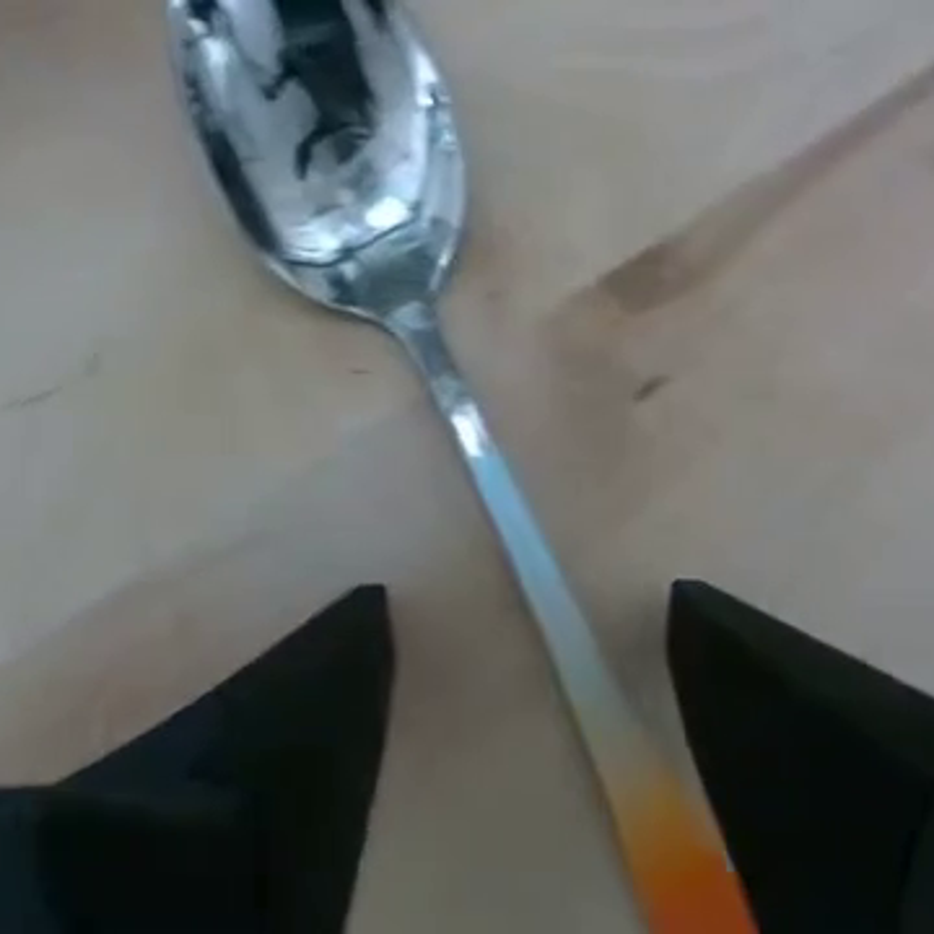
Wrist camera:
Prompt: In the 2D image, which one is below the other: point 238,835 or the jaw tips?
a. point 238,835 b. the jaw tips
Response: a

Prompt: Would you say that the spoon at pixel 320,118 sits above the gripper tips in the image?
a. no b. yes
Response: b

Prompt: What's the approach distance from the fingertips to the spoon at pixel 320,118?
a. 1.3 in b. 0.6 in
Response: b

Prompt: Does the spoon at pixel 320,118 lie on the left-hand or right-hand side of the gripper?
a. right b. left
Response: b

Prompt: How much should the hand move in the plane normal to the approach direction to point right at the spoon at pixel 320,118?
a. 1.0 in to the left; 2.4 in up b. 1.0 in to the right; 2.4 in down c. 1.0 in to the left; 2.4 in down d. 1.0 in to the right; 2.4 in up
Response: a

